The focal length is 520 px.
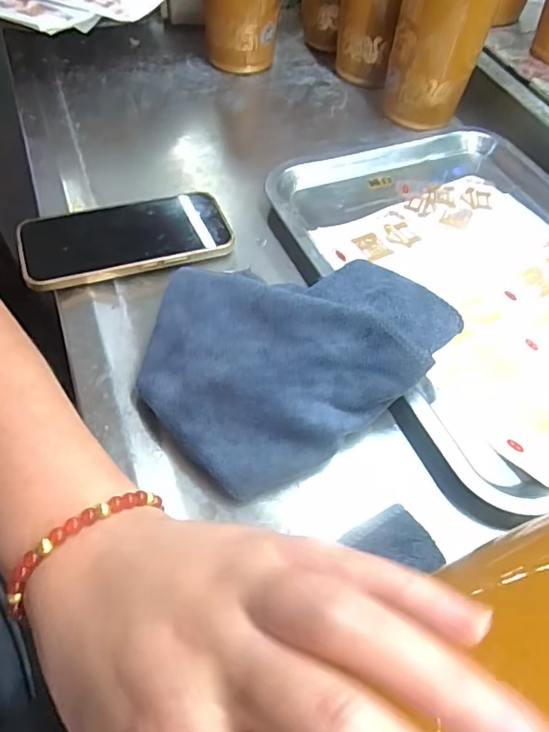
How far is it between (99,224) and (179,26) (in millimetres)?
416

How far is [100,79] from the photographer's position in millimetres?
588

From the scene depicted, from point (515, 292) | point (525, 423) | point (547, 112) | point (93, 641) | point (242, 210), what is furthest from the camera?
point (547, 112)

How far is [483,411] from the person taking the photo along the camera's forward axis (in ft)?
1.15

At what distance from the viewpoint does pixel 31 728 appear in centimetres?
24.2

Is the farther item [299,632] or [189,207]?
[189,207]

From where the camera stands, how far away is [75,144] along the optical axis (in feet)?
1.66

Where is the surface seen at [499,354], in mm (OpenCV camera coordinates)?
(165, -9, 383)

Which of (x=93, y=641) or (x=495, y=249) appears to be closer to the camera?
(x=93, y=641)

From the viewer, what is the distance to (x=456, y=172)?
0.52 m

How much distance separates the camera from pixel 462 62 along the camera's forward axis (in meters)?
0.51

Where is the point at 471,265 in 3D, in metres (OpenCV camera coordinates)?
(0.164, -0.083, 0.434)

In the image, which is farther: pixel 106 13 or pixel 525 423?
pixel 106 13

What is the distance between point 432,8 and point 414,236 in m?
0.21

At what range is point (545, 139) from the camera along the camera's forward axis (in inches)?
19.83

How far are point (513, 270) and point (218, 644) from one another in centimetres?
39.6

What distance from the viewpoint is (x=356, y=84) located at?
0.61m

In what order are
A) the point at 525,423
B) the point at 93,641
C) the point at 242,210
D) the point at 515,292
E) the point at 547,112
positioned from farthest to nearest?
the point at 547,112 > the point at 242,210 > the point at 515,292 > the point at 525,423 > the point at 93,641

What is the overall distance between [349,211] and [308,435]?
24.4 cm

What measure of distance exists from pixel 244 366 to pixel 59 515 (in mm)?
144

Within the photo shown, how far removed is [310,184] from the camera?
1.595 feet

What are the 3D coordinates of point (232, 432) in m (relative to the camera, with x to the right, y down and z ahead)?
(-0.025, 0.040, 0.311)

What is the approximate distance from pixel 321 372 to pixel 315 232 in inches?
6.59
